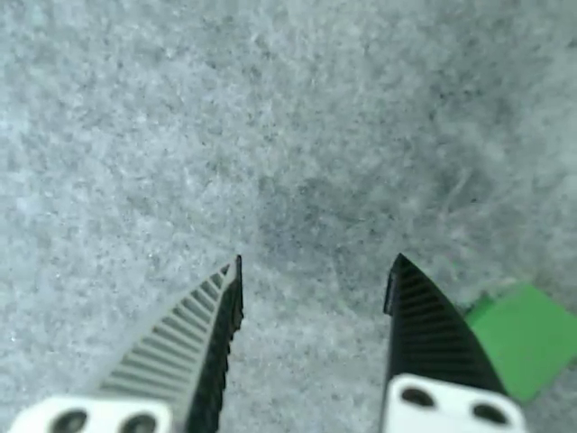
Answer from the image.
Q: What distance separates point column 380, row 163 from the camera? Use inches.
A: around 5.2 in
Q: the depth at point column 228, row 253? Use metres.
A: around 0.139 m
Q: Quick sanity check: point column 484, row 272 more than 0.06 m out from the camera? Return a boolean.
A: true
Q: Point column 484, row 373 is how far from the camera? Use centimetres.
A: around 8.0 cm
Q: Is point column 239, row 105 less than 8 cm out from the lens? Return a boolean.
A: false
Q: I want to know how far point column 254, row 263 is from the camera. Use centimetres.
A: around 14.0 cm
